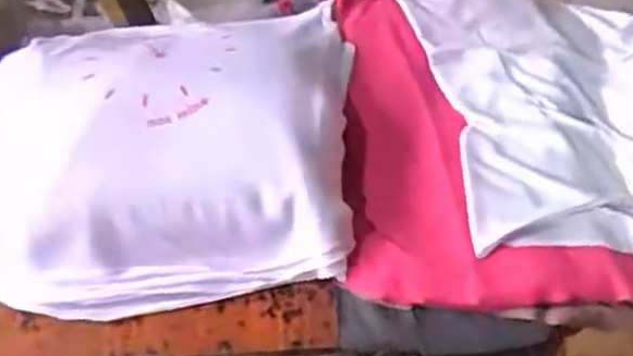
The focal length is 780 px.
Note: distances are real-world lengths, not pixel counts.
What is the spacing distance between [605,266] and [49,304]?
0.56 metres

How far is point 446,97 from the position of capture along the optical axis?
2.898 ft

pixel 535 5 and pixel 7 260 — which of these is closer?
pixel 7 260

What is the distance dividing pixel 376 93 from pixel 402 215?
6.32 inches

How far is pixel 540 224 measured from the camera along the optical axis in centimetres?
74.9

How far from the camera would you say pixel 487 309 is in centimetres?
73.4

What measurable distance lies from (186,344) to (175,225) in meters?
0.12

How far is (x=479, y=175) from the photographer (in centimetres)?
80.3

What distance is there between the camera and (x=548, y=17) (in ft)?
3.01

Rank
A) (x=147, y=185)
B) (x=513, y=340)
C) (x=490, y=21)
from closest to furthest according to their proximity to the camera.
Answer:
(x=513, y=340) < (x=147, y=185) < (x=490, y=21)

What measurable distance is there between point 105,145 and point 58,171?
0.184 ft

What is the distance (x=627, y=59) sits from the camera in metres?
0.89

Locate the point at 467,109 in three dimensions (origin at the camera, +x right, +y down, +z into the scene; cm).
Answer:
(16.8, -7.6, 85.9)

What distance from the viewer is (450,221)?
787 millimetres

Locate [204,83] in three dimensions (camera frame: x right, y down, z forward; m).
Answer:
(-0.118, -0.100, 0.838)

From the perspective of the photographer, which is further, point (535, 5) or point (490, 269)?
point (535, 5)

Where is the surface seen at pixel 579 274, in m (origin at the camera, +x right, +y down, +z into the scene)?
(0.248, 0.091, 0.718)

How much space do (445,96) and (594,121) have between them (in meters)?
0.17

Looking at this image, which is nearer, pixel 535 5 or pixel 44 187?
pixel 44 187

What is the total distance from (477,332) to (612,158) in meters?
0.24

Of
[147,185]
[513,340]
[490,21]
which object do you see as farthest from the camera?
[490,21]

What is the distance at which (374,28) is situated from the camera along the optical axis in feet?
3.06

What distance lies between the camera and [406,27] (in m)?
0.93
